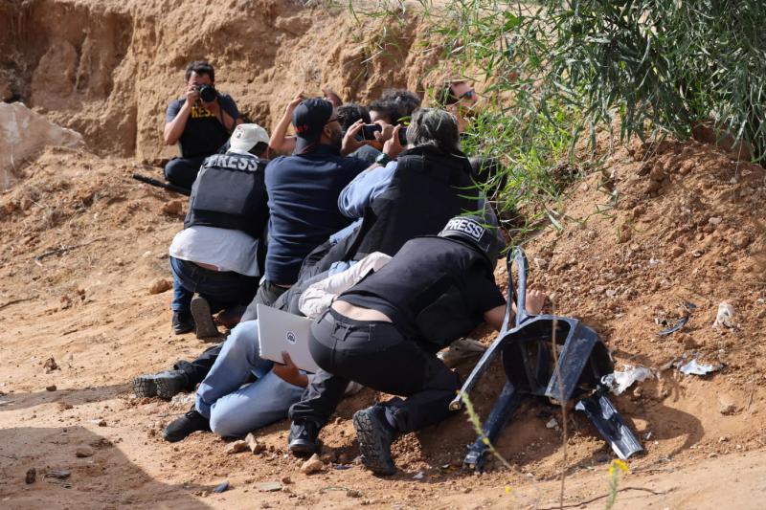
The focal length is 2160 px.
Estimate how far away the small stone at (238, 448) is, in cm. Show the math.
Edge pixels: (226, 450), (248, 444)
Real size: about 11.1 cm
Apparent size = sqrt((248 - 226)^2 + (450 - 444)^2) = 23 px
Distance from the camera = focal length * real size / apparent size = 2160 * 11.1 / 23 = 1042.4 cm
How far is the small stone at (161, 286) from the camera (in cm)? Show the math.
Edge pixels: (148, 289), (172, 282)
Real size: about 20.0 cm
Apparent size = sqrt((172 - 148)^2 + (289 - 282)^2) = 25 px
Distance from the camera = focal length * real size / apparent size = 2160 * 20.0 / 25 = 1728.0 cm
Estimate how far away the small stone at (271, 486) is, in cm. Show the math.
Edge pixels: (258, 487), (282, 485)
Real size: about 10.7 cm
Apparent size = sqrt((282 - 258)^2 + (487 - 485)^2) = 24 px
Distance from the camera = focal length * real size / apparent size = 2160 * 10.7 / 24 = 963.0 cm
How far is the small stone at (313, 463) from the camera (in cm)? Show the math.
Edge pixels: (301, 472), (320, 457)
Real size: about 10.9 cm
Apparent size = sqrt((320 - 301)^2 + (472 - 457)^2) = 24 px
Distance from the camera = focal length * real size / apparent size = 2160 * 10.9 / 24 = 981.0 cm
